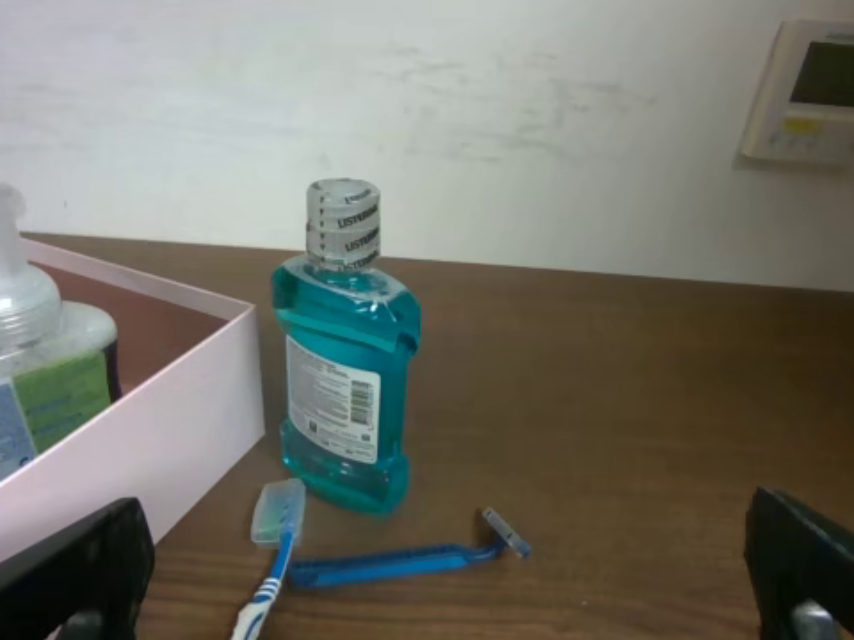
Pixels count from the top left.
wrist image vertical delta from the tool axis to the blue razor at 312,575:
Down 0.151 m
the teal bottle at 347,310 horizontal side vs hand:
Left
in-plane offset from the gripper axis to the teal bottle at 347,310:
Left 0.036 m, then down 0.031 m
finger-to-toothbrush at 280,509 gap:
0.230 m
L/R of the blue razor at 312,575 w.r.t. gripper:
Left
